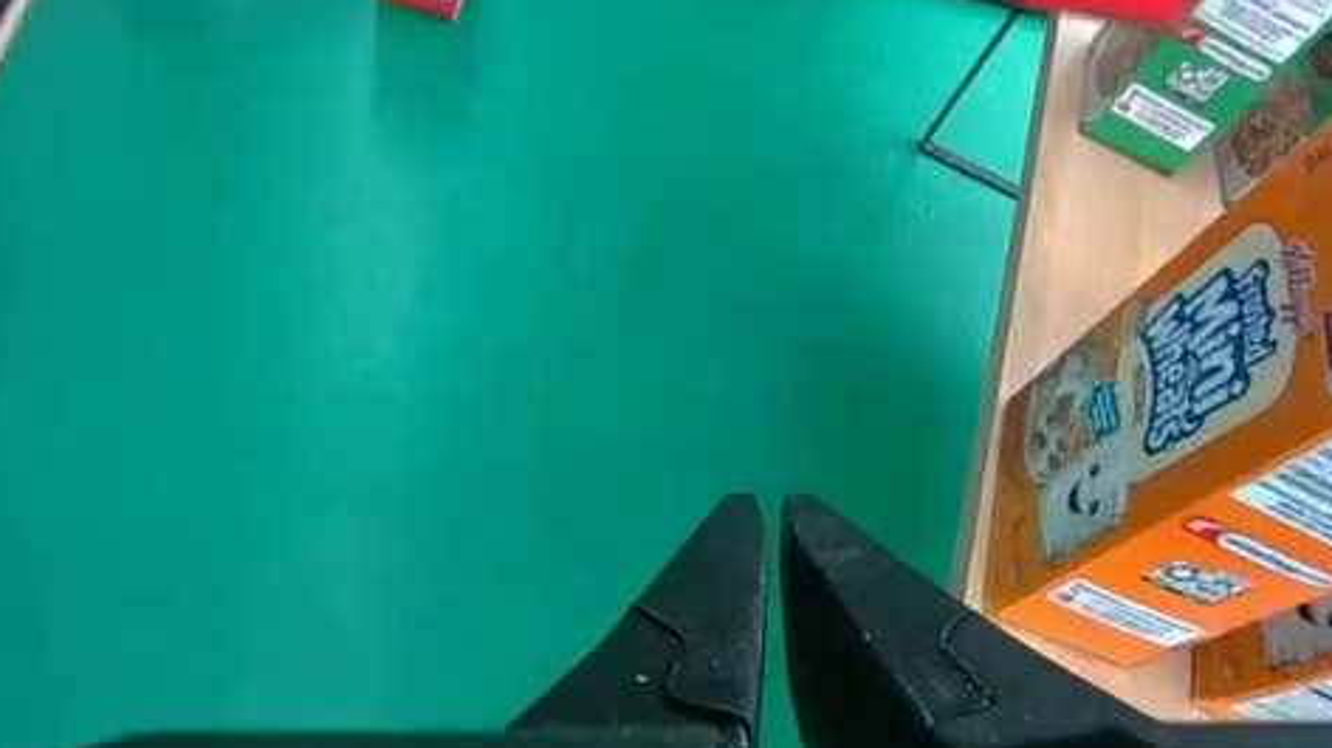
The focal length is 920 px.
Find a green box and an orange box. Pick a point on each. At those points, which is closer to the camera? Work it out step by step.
Green box: pixel (1175, 83), depth ≈ 33.4 cm
Orange box: pixel (1319, 410), depth ≈ 15.6 cm
Depths: 15.6 < 33.4
Closer to the camera: orange box
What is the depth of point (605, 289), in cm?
43.6
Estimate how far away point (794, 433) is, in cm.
42.8
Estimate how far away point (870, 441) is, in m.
0.441
